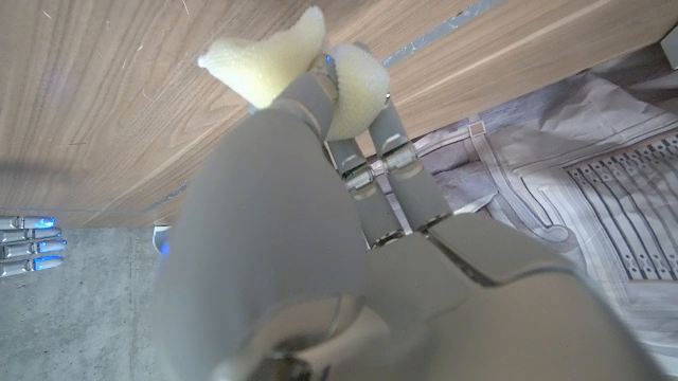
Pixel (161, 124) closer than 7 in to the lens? Nope.
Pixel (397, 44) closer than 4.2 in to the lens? Nope.
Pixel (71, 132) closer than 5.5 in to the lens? Nope.
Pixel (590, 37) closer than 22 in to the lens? Yep.
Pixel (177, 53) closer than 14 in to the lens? Yep.
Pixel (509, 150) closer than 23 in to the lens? Yep.
